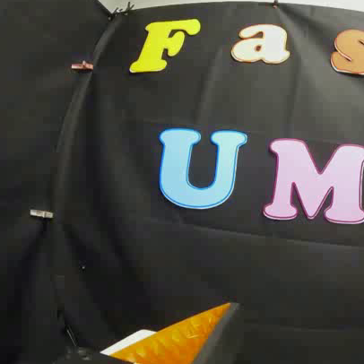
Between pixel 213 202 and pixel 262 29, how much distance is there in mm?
801

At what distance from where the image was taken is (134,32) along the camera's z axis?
3.999ft

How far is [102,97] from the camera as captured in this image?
1.200m

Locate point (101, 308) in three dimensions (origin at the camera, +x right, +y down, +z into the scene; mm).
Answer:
(-407, 583, 1136)

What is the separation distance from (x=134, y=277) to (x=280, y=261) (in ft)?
1.811

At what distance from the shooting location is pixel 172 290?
1002mm

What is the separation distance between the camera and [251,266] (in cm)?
91.7

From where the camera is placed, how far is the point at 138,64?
3.841 feet

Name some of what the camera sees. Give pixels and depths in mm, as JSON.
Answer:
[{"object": "black cloth wall", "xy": [308, 273], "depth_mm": 852}]

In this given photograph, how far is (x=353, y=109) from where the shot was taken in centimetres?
86.9

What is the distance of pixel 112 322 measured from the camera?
1.120m

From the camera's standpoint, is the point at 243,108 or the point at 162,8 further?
the point at 162,8

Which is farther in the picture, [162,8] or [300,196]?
[162,8]

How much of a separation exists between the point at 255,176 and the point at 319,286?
1.569 feet

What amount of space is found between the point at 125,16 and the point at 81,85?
17.68 inches

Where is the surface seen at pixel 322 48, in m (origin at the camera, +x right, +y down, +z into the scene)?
(0.485, -0.602, 0.929)

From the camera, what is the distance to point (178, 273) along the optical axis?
999 mm
